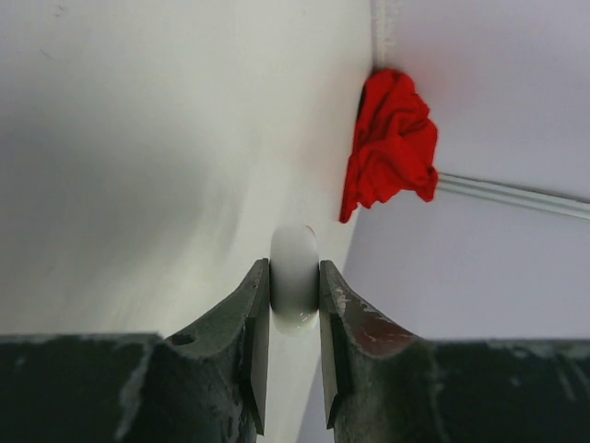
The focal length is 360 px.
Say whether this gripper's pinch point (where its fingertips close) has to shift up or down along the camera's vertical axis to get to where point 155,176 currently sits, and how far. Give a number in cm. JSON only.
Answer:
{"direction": "up", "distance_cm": 3.5}

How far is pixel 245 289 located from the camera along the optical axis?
0.359 ft

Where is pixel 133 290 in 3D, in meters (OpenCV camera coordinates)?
(-0.062, 0.026, 0.133)

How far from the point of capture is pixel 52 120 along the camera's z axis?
0.088 meters

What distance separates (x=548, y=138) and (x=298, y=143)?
19.08 inches

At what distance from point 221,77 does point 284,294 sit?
96 millimetres

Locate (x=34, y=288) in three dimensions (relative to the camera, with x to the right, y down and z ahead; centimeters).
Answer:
(-7.1, 1.8, 9.4)

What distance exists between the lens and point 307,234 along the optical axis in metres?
0.148

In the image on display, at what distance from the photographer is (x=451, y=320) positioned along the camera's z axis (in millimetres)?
750

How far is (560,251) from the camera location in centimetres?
73.2

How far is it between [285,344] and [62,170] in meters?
0.348

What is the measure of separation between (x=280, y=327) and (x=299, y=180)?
174mm

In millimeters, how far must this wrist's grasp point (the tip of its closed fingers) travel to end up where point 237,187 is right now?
67

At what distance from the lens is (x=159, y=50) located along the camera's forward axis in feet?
0.383

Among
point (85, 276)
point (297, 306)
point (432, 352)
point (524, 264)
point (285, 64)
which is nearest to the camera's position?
point (432, 352)

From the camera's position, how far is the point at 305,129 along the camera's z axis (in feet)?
0.937

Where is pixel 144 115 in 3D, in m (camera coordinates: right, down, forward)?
(-0.051, -0.034, 0.117)

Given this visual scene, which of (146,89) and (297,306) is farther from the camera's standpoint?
(297,306)

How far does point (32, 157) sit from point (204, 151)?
0.248 ft

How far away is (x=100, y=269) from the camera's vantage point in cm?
11.5

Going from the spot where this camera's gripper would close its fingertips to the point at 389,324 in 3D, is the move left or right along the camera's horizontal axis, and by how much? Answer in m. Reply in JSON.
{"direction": "right", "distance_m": 0.023}

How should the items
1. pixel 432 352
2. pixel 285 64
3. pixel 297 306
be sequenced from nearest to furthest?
pixel 432 352
pixel 297 306
pixel 285 64

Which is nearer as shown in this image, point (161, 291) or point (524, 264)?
point (161, 291)

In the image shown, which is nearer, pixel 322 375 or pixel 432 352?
pixel 432 352

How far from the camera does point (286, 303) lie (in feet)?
0.459

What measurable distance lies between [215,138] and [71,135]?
0.240 ft

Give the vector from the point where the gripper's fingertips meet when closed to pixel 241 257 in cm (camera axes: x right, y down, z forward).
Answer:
(-3.4, 0.4, 7.7)
